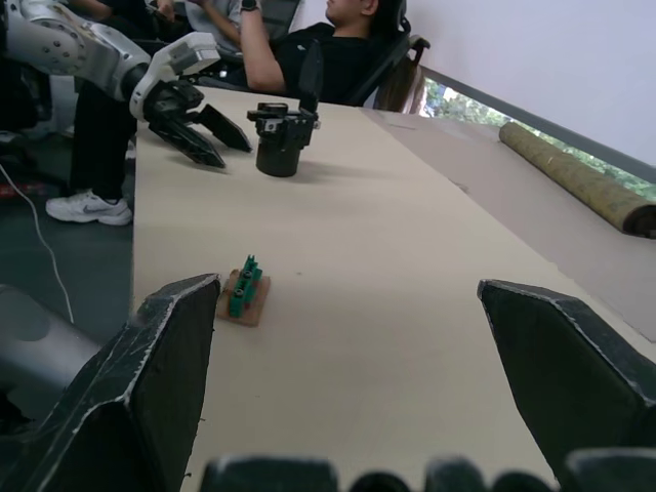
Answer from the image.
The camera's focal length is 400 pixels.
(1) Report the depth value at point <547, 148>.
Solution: 64.4 cm.
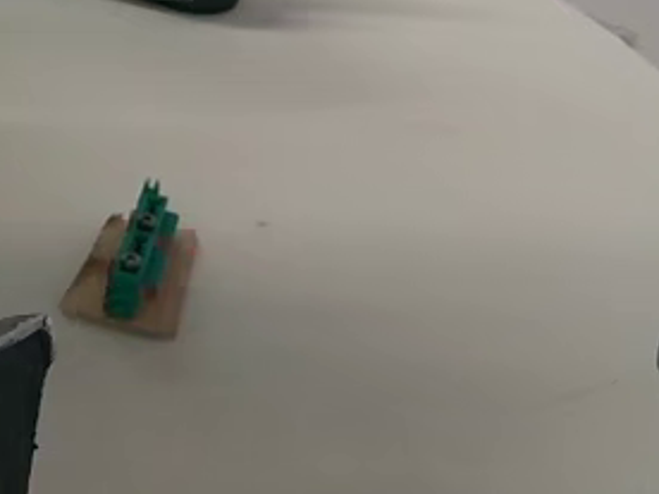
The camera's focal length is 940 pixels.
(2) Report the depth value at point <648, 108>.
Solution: 43.7 cm.
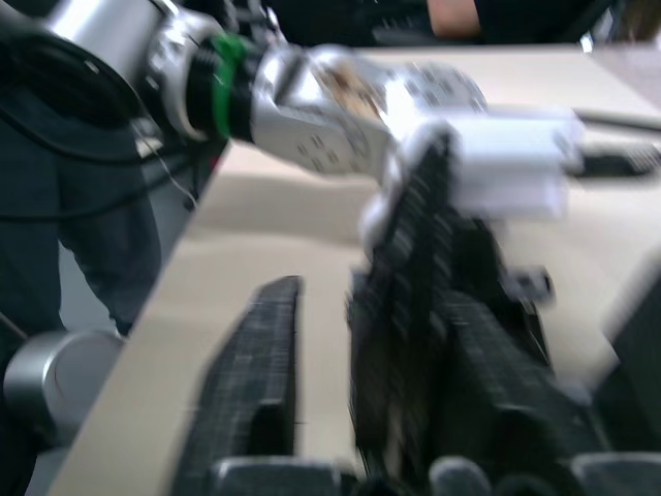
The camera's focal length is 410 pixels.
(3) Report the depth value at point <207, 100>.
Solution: 21.5 cm.
